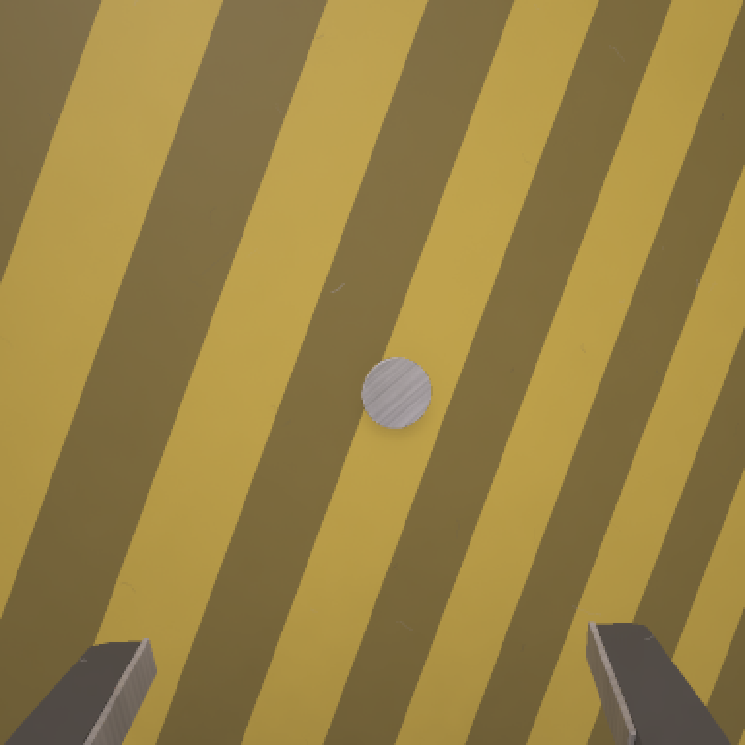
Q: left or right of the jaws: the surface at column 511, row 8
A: right
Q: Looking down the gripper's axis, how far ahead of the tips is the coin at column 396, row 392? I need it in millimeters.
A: 77 mm
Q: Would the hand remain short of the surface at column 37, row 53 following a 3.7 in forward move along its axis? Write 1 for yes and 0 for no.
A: 0
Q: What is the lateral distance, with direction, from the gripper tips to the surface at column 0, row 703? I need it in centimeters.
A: 9.3 cm to the left
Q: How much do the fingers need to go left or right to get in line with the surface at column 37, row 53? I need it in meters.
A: 0.075 m to the left
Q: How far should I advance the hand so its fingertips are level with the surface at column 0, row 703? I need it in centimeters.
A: 3.6 cm
